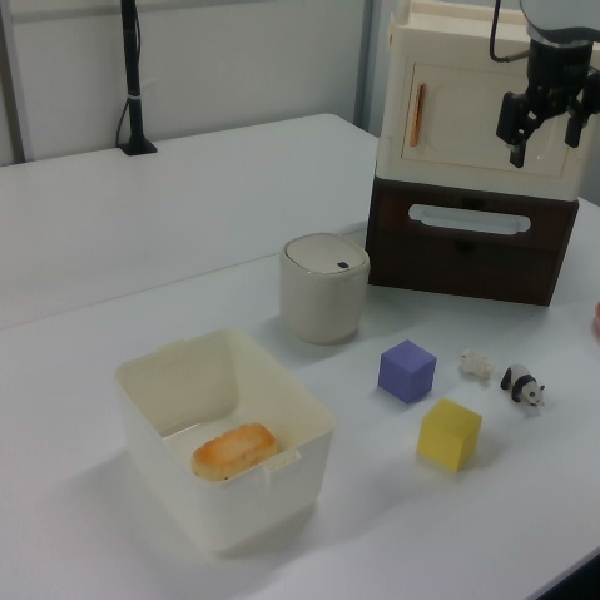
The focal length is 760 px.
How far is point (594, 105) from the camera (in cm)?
101.3
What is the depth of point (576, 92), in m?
0.983
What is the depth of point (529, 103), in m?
0.965
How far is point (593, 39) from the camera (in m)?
0.736
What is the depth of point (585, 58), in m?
0.919
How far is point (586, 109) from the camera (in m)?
1.021
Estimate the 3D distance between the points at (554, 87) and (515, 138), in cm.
7.9
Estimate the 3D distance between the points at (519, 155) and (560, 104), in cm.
8.2
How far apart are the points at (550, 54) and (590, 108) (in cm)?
14.2
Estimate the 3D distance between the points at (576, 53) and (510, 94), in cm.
9.1
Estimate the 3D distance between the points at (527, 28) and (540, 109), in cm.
10.4
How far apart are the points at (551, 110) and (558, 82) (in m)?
0.048
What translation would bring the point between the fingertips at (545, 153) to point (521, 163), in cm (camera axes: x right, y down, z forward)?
-3.8, 1.8, -2.6
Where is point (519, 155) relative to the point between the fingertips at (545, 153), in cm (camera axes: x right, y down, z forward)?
-4.3, 0.9, -3.1
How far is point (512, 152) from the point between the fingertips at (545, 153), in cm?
6.1
